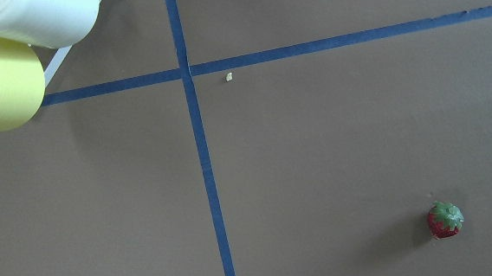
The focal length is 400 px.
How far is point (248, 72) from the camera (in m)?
0.375
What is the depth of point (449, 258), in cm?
39.4
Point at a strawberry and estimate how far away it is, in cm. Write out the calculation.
Position in the image: (445, 219)
Edges: (442, 202), (449, 237)
Size in the image = sqrt((449 - 442)**2 + (237 - 202)**2) = 36 px
Real size ~ 3.2 cm
Depth = focal length * real size / size in the image = 400 * 3.2 / 36 = 35.6 cm
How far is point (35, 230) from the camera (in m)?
0.388
